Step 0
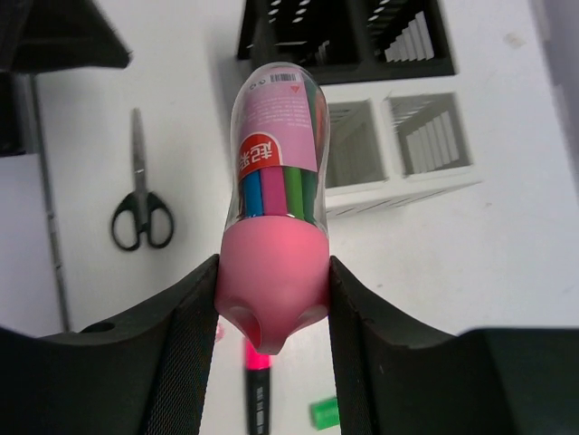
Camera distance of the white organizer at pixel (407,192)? 0.314 meters.
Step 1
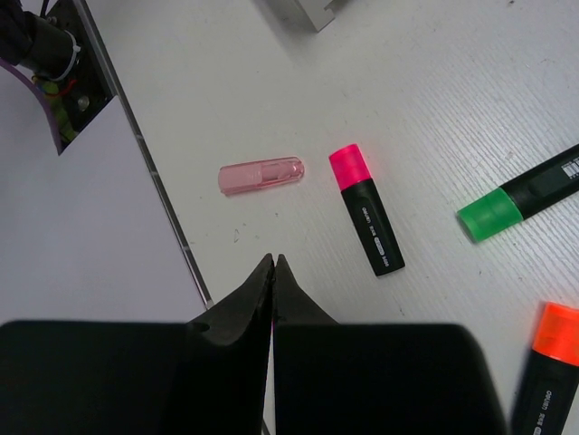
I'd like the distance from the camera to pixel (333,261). About 0.296 meters from the camera.
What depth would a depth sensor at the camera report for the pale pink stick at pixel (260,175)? About 0.321 meters.
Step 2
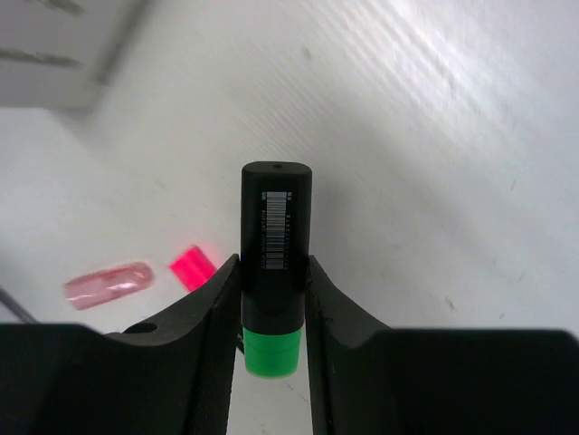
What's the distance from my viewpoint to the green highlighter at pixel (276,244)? It's about 0.128 meters away.
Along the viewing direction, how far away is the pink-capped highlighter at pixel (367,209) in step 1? Depth: 0.274 meters.
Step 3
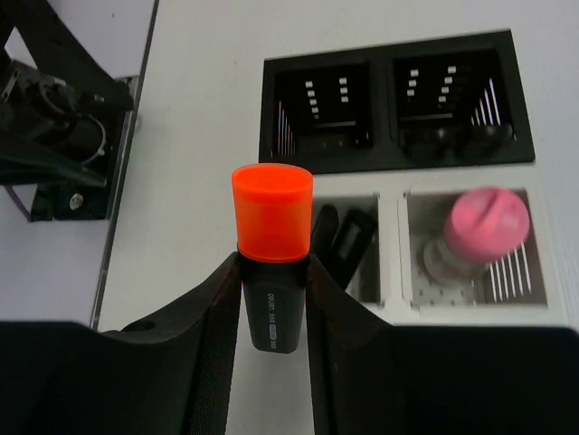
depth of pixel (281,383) It's about 0.339 meters away.
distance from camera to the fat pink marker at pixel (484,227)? About 0.197 meters.
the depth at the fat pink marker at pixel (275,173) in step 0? About 0.129 meters from the camera.
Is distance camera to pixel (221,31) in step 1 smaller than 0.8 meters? yes
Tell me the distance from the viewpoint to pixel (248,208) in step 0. 0.125 meters, roughly.
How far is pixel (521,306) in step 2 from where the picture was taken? Depth: 0.218 meters.
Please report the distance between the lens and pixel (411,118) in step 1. That's 0.279 meters.
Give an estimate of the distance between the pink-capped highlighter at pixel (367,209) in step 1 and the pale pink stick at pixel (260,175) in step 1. Straight line: 0.103 meters.
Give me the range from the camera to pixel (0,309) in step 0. 0.339 meters.
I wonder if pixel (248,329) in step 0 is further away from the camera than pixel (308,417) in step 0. no
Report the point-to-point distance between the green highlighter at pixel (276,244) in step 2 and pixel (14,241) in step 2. My estimate is 0.301 meters.
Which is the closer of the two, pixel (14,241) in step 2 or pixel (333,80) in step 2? Going with pixel (333,80) in step 2.
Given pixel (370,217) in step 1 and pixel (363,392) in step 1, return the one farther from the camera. Pixel (370,217) in step 1.
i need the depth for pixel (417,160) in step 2 That's 0.208 meters.
